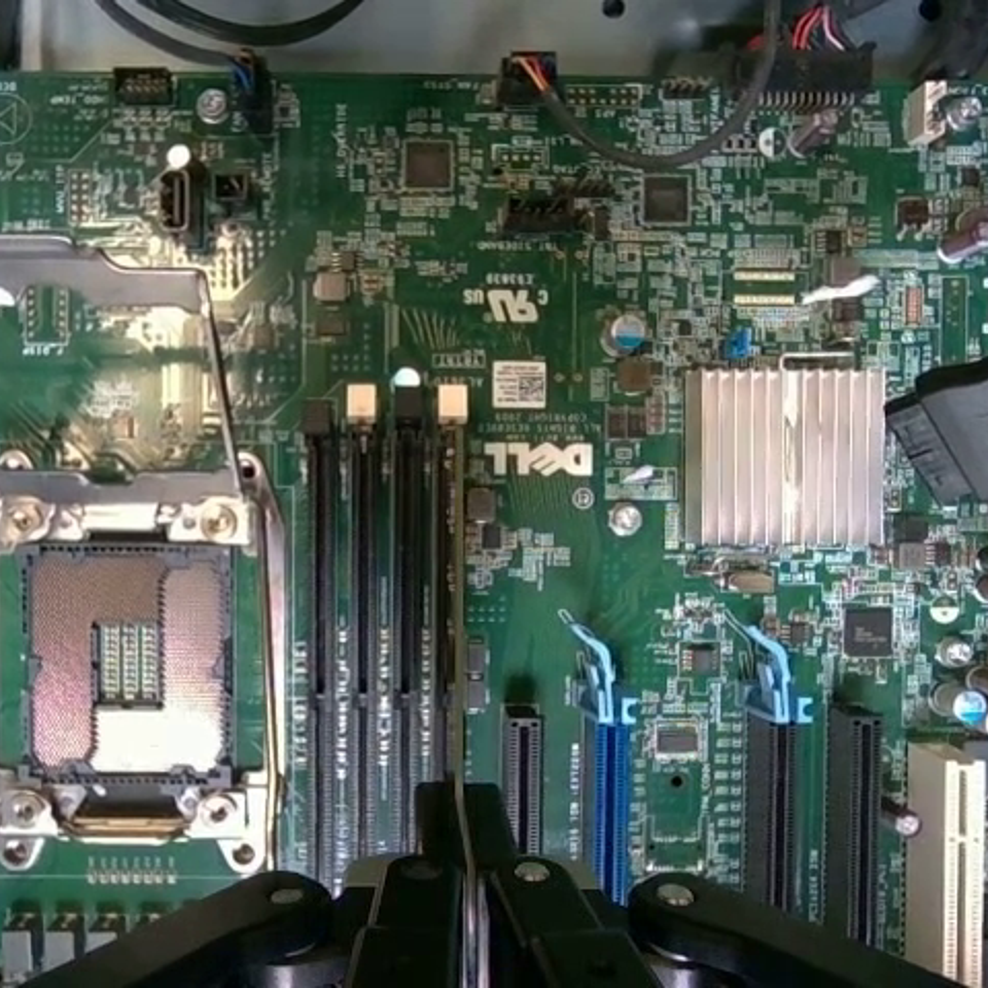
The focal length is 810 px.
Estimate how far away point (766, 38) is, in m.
0.16
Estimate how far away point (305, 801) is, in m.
0.20
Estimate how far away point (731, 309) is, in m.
0.20
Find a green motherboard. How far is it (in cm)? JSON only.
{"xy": [565, 204], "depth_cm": 19.4}
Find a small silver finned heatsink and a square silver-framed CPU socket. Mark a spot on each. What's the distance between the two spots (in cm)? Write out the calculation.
Small silver finned heatsink: at (783, 457), depth ~ 19.0 cm
Square silver-framed CPU socket: at (128, 661), depth ~ 19.9 cm
Offset across the image ~ 16.5 cm
Depth offset = 19.9 - 19.0 = 0.9 cm
Total distance = sqrt(offset across the image**2 + depth offset**2) = sqrt(16.5**2 + 0.9**2) = 16.5 cm
